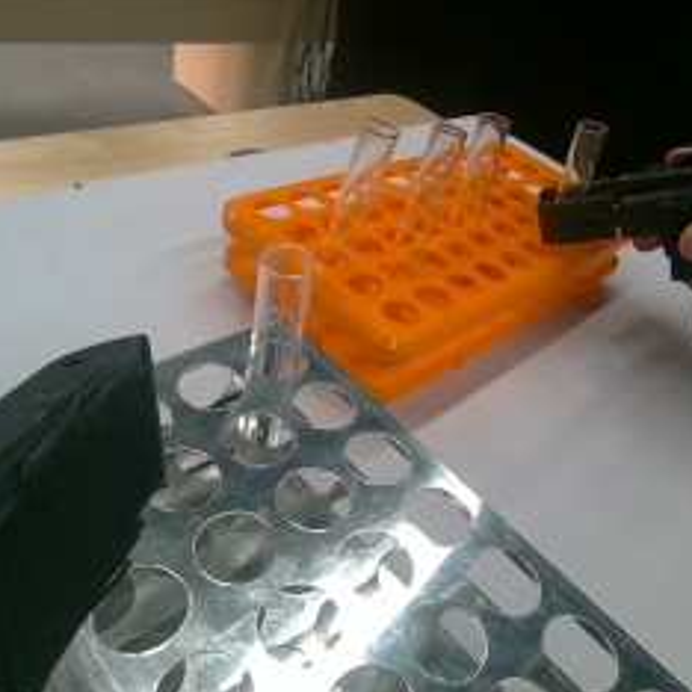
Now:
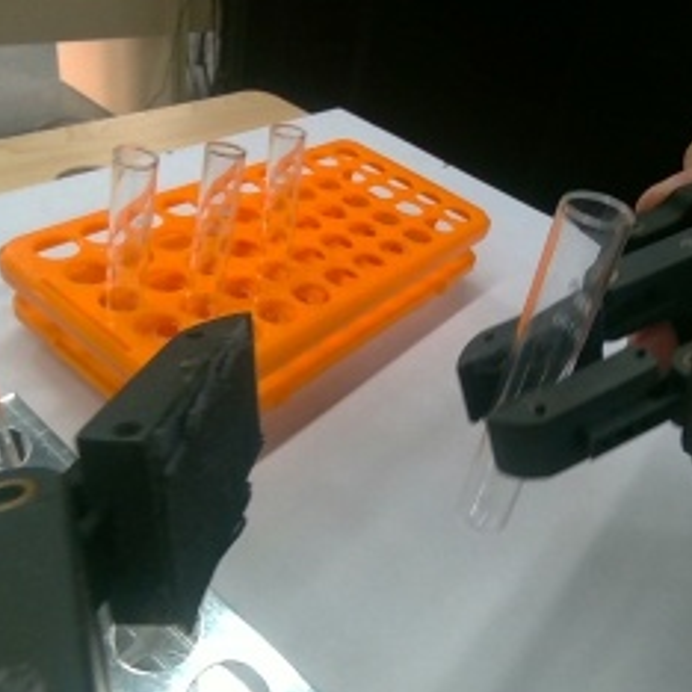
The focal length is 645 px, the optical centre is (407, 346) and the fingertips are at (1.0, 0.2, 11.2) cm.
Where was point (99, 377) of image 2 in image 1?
[312, 323]
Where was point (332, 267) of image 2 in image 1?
[506, 250]
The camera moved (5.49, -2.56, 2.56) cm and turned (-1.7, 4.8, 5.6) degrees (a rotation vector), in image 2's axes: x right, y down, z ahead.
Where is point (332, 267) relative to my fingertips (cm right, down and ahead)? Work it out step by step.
Same point in image 1: (506, 250)
Lens distortion: small
Without the rotation = (506, 250) rotated by (1.7, -4.8, -5.6) degrees = (441, 225)
Parallax in x = 441 − 332 = 109 px
Pixels from centre = 441 − 407 = 34 px
Depth = (focal length × move right − pixels from centre × move ahead) / parallax = (645 × 5.49 − 34 × 2.56) / 109 = (3541.05 − 87.04) / 109 = 3454.01 / 109 = 31.7 cm
Right of the camera = (x − centre x) × depth / focal length = (332 − 407) × 31.7 / 645 = -3.7 cm
Down from the camera = (y − centre y) × depth / focal length = (267 − 346) × 31.7 / 645 = -3.9 cm
From the fingertips = (right, down, depth) − fingertips = (-3.7, -3.9, 31.7) − (1.0, 0.2, 11.2) = (-4.7, -4.1, 20.5) cm
Between the fingers? no
